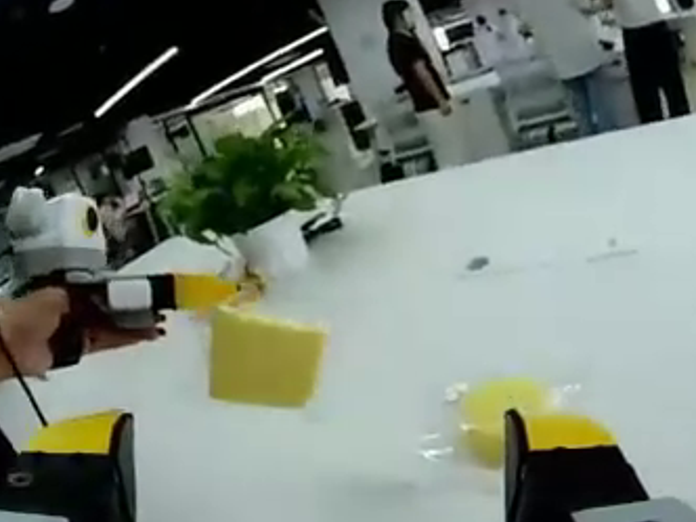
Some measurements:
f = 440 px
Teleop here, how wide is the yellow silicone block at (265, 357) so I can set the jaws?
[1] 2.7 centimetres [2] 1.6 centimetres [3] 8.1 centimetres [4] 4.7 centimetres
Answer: 3
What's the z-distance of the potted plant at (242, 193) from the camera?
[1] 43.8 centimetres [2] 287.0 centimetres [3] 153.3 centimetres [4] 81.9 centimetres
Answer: 4
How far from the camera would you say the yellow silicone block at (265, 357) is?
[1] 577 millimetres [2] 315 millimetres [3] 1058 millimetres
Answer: 2
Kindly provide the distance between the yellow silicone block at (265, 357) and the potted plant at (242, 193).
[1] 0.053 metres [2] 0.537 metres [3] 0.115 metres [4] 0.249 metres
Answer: 2
